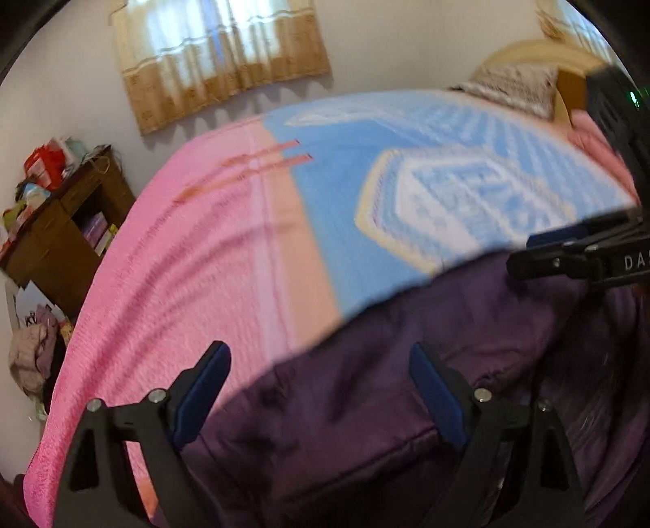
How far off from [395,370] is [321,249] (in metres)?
0.139

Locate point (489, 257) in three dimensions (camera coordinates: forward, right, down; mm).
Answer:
(182, 152, -17)

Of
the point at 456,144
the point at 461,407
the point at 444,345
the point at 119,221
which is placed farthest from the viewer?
the point at 119,221

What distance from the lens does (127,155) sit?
1.316m

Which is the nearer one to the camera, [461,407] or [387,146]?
[461,407]

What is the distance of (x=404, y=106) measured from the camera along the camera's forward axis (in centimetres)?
64.7

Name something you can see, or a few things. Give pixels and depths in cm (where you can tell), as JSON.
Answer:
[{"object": "blue quilt", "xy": [427, 171], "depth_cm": 32.3}, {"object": "bed", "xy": [211, 260], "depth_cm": 25.9}, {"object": "purple jacket", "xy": [366, 406]}, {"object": "pillow", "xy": [512, 85]}, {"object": "cluttered wooden desk", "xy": [61, 228]}, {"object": "curtain", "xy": [219, 61]}]

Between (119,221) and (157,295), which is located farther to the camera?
(119,221)

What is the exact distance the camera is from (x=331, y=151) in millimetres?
417

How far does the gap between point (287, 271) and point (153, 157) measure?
1.909m

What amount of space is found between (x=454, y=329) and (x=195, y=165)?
2.079ft

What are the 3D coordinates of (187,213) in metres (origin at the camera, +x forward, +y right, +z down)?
(0.345, -0.204, -0.097)

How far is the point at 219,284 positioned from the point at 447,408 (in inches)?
8.63

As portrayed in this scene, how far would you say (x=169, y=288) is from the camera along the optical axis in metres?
0.237

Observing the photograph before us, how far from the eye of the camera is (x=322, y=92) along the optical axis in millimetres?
1448

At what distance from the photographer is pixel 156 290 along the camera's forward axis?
23.8 centimetres

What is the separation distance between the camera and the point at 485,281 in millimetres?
166

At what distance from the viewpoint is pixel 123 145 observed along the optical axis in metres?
1.248
